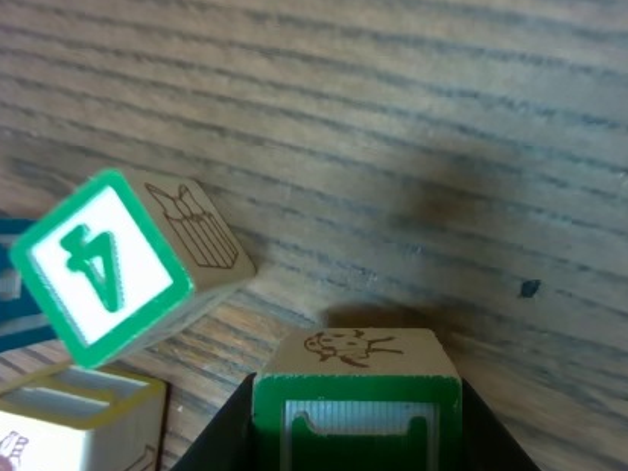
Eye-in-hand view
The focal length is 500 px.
[request] How far is the spot at (622, 356) from where the picture was taken?
[reply] I'd estimate 101 millimeters.
[request] Camera distance of the spot at (259, 202)?
[reply] Close to 123 millimeters.
[request] At what distance from the camera does the spot at (388, 293) appear?
[reply] 115 millimeters, roughly.
[request] Distance of the spot at (50, 170) from the lens?
[reply] Approximately 138 millimeters.
[request] camera to the spot at (494, 239) distance pls
[reply] I'd say 108 millimeters.
[request] Who is nearer to the camera, the spot at (160, 123) or the spot at (157, 202)?
[reply] It's the spot at (157, 202).
